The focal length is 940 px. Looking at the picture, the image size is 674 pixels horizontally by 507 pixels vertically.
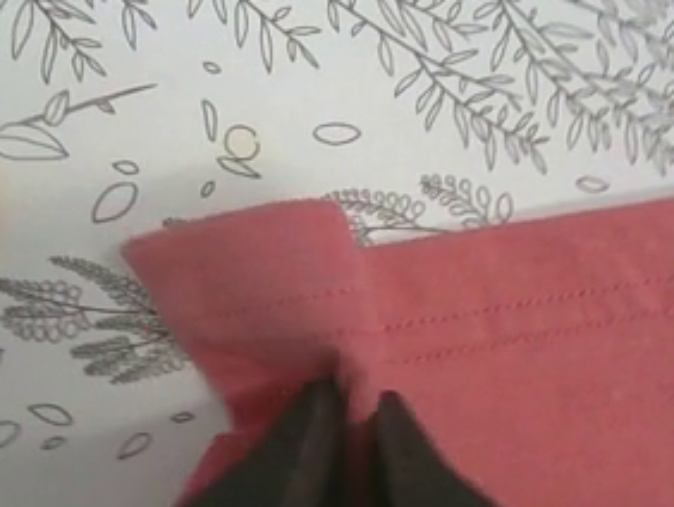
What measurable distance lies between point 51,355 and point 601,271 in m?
0.10

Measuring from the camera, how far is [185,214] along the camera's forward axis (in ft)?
0.52

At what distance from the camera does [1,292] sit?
0.15 metres

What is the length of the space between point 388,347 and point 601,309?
0.127 ft

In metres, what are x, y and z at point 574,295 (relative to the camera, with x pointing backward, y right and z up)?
(-0.164, 0.042, -0.007)

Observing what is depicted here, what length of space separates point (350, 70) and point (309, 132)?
1.3 cm

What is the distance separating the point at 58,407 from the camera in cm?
15.2

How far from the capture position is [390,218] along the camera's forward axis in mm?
164

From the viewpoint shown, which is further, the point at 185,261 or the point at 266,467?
the point at 185,261

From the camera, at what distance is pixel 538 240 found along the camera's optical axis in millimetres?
165

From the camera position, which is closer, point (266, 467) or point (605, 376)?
point (266, 467)

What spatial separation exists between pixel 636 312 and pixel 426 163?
0.04 metres

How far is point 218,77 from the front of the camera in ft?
0.53

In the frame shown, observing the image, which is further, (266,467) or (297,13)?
(297,13)

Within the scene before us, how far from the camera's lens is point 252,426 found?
15.5 cm

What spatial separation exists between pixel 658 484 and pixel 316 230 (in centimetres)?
7.3

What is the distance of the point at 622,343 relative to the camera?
16.3 cm

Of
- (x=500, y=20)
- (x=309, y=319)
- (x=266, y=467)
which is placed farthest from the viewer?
(x=500, y=20)

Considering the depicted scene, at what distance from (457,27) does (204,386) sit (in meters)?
0.08

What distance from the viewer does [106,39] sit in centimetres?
16.1

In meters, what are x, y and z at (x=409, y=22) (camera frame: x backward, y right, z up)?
(-0.169, 0.013, 0.041)

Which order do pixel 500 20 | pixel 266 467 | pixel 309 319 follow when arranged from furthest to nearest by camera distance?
pixel 500 20, pixel 309 319, pixel 266 467

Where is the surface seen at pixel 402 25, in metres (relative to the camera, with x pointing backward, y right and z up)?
(-0.168, 0.012, 0.040)
